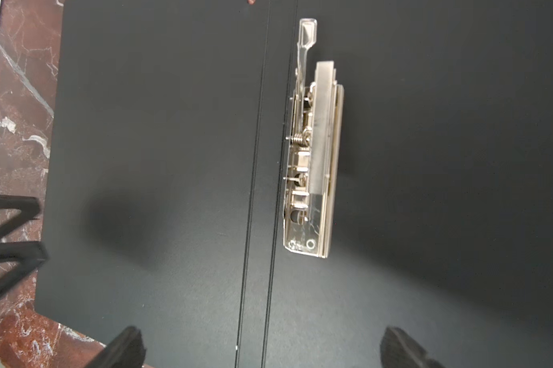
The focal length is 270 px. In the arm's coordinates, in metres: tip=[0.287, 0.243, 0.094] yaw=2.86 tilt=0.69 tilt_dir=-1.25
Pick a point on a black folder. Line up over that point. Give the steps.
Black folder: pixel (489, 48)
Going straight down, the gripper lands at: (311, 282)
Gap right in the image: about 0.095 m
Gap up in the image: about 0.121 m
Image right, in the arm's axes = (cos(yaw), sin(yaw)) = (cos(2.86), sin(2.86)) = (-0.961, 0.278)
Image up, in the arm's axes = (-sin(yaw), cos(yaw)) = (-0.278, -0.961)
Move = gap right * image right + gap up * image up = 0.095 * (-0.961, 0.278) + 0.121 * (-0.278, -0.961) = (-0.125, -0.090) m
Target = tip + move = (0.287, 0.243) + (-0.125, -0.090) = (0.162, 0.153) m
Length of the move = sqrt((-0.125)^2 + (-0.090)^2) = 0.154 m
Already lined up (within 0.02 m)? 0.154 >= 0.02, so no
